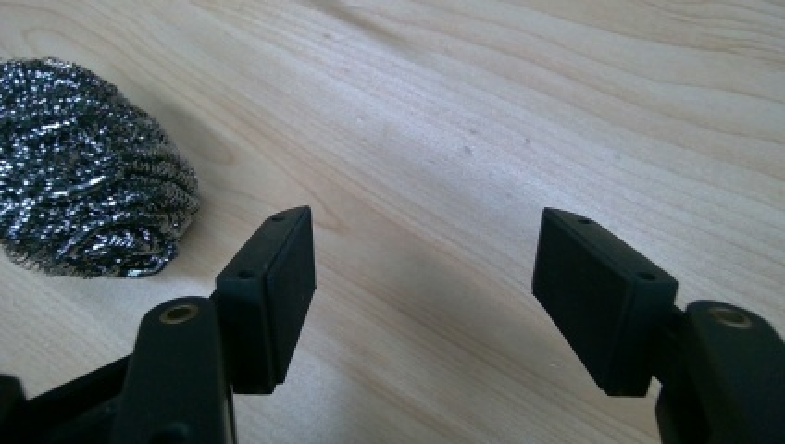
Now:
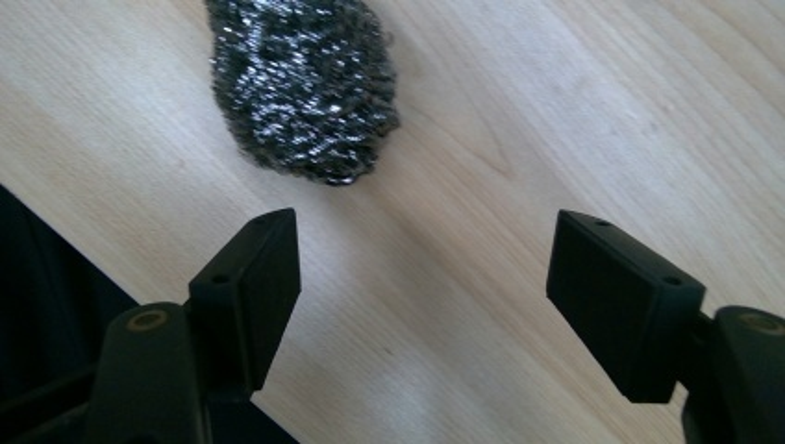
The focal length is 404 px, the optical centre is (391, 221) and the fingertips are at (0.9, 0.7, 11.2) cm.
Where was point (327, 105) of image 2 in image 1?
[67, 185]
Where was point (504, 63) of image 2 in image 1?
[308, 131]
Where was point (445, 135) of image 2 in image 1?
[269, 209]
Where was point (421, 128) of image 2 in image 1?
[243, 208]
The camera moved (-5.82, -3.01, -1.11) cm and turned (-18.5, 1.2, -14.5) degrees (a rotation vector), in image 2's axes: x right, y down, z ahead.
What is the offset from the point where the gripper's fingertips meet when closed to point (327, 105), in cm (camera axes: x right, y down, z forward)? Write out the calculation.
Match in image 1: (67, 185)
Lens distortion: small
With the camera's turn undone = (67, 185) rotated by (18.5, -1.2, 14.5) degrees = (51, -54)
Parallax in x = 51 - 327 = -276 px
Pixels from centre = 51 - 391 = -340 px
Depth = (focal length * move right - pixels from centre * move ahead) / parallax = (404 * (-5.82) - (-340) * (-1.11)) / (-276) = (-2351.28 - 377.4) / (-276) = -2728.68 / (-276) = 9.9 cm
Right of the camera = (x - centre x) * depth / focal length = (327 - 391) * 9.9 / 404 = -1.6 cm
Down from the camera = (y - centre y) * depth / focal length = (105 - 221) * 9.9 / 404 = -2.8 cm
Offset = (right, down, depth) - fingertips = (-1.6, -2.8, 9.9) - (0.9, 0.7, 11.2) = (-2.5, -3.5, -1.3) cm
Between the fingers? no
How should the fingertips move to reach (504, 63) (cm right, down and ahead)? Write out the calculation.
Match in image 1: (308, 131)
Lens distortion: small
With the camera's turn undone = (308, 131) rotated by (18.5, -1.2, 14.5) degrees = (333, -45)
Parallax in x = 333 - 504 = -171 px
Pixels from centre = 333 - 391 = -58 px
Depth = (focal length * move right - pixels from centre * move ahead) / parallax = (404 * (-5.82) - (-58) * (-1.11)) / (-171) = (-2351.28 - 64.38) / (-171) = -2415.66 / (-171) = 14.1 cm
Right of the camera = (x - centre x) * depth / focal length = (504 - 391) * 14.1 / 404 = 3.9 cm
Down from the camera = (y - centre y) * depth / focal length = (63 - 221) * 14.1 / 404 = -5.5 cm
Offset = (right, down, depth) - fingertips = (3.9, -5.5, 14.1) - (0.9, 0.7, 11.2) = (3.0, -6.2, 2.9) cm
Between the fingers? no
